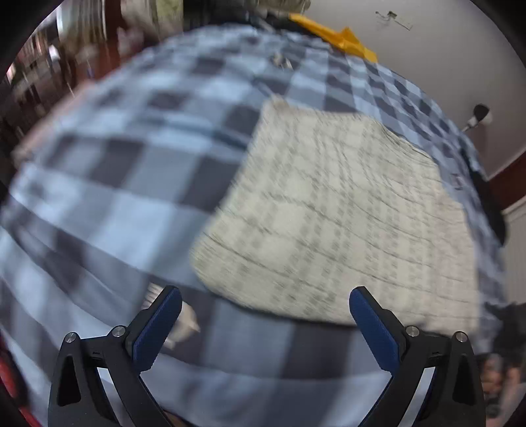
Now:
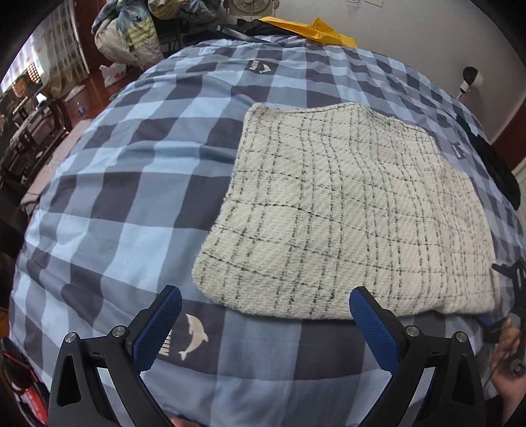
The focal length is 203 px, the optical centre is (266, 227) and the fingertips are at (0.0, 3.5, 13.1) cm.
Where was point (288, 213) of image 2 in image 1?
[299, 210]
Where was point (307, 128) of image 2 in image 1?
[323, 131]
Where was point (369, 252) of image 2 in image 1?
[368, 262]
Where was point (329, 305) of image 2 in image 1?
[325, 307]
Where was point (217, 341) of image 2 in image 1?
[207, 331]
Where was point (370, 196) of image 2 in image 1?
[375, 209]
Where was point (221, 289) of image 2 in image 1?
[221, 277]
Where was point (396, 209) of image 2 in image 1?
[397, 225]
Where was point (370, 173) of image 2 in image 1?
[376, 187]
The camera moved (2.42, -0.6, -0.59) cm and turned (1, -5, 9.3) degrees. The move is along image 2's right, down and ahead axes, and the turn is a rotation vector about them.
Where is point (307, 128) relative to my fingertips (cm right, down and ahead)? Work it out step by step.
Same point in image 1: (323, 131)
Lens distortion: noticeable, but triangulation still works here
With the camera's turn undone = (323, 131) rotated by (-1, 5, -9.3) degrees = (325, 123)
Parallax in x = 325 − 307 = 18 px
Pixels from centre = 325 − 266 = 59 px
Depth = (focal length × move right − pixels from centre × move ahead) / parallax = (203 × 2.42 − 59 × (-0.59)) / 18 = (491.26 − (-34.81)) / 18 = 526.07 / 18 = 29.2 cm
Right of the camera ≈ 6.6 cm
Down from the camera ≈ -15.8 cm
Offset = (right, down, depth) − fingertips = (6.6, -15.8, 29.2) − (0.0, 3.5, 13.1) = (6.6, -19.3, 16.1) cm
Between the fingers? no
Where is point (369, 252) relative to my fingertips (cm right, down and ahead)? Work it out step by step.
Same point in image 1: (368, 262)
Lens distortion: noticeable, but triangulation still works here
With the camera's turn undone = (368, 262) rotated by (-1, 5, -9.3) degrees = (396, 248)
Parallax in x = 396 − 369 = 27 px
Pixels from centre = 396 − 266 = 130 px
Depth = (focal length × move right − pixels from centre × move ahead) / parallax = (203 × 2.42 − 130 × (-0.59)) / 27 = (491.26 − (-76.7)) / 27 = 567.96 / 27 = 21.0 cm
Right of the camera ≈ 11.8 cm
Down from the camera ≈ 2.9 cm
Offset = (right, down, depth) − fingertips = (11.8, 2.9, 21.0) − (0.0, 3.5, 13.1) = (11.8, -0.6, 7.9) cm
Between the fingers? no
